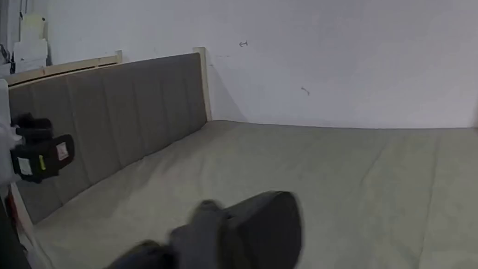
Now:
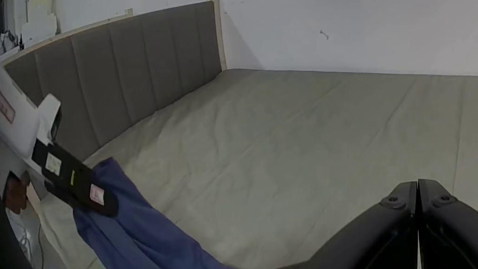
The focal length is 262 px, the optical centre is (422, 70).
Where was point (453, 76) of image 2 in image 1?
[430, 129]
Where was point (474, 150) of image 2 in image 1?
[445, 203]
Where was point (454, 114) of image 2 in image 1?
[428, 168]
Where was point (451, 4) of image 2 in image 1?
[426, 60]
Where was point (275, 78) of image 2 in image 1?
[258, 132]
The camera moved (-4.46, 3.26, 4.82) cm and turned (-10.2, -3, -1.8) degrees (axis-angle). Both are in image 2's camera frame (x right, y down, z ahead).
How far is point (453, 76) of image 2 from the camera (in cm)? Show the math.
Match in image 1: (430, 129)
Lens distortion: small
With the camera's turn undone = (430, 129) rotated by (10.2, 3, 1.8) degrees = (442, 82)
Parallax in x = 442 - 453 = -11 px
Pixels from centre = 442 - 422 = 20 px
Depth = (focal length · move right - pixels from centre · move ahead) / parallax = (262 · (-4.46) - 20 · 4.82) / (-11) = (-1168.52 - 96.4) / (-11) = -1264.92 / (-11) = 115.0 cm
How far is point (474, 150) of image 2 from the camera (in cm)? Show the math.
Match in image 1: (445, 203)
Lens distortion: too large to triangulate
Estimated depth ≈ 62.5 cm
